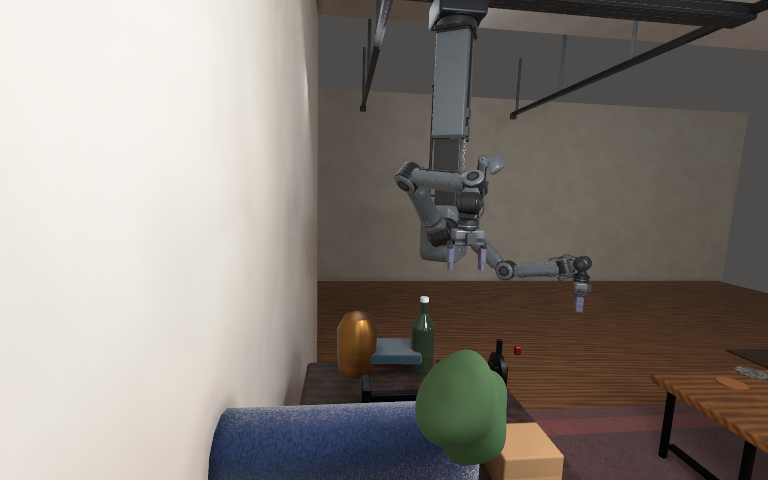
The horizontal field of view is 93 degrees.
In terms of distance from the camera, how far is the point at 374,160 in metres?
5.76

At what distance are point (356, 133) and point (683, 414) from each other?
16.226 ft

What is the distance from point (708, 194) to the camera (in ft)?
21.28

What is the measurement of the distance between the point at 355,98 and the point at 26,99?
5751 millimetres

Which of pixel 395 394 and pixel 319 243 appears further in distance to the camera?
pixel 319 243

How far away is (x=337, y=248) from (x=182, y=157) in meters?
5.44

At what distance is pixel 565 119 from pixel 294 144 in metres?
5.80

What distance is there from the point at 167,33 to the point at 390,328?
12.338 feet

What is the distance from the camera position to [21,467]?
0.24 meters

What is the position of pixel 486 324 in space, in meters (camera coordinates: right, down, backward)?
(1.179, 0.972, -4.182)

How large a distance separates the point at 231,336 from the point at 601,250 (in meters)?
7.04

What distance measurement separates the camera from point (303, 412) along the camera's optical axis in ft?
2.18

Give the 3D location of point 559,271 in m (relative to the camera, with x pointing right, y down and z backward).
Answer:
(0.845, 0.152, -1.750)

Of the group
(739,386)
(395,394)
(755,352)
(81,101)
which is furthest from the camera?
(755,352)

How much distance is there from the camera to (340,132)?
564.7 centimetres

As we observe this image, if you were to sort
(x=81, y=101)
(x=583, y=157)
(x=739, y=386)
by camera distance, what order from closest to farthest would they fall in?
(x=81, y=101)
(x=739, y=386)
(x=583, y=157)

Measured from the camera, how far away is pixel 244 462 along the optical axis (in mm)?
598

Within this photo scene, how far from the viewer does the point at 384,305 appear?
4761mm

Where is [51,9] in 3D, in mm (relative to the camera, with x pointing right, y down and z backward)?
(-242, -168, -264)

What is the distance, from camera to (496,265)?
193.5cm

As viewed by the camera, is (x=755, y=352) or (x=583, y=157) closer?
(x=755, y=352)

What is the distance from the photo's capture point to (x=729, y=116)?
20.734ft
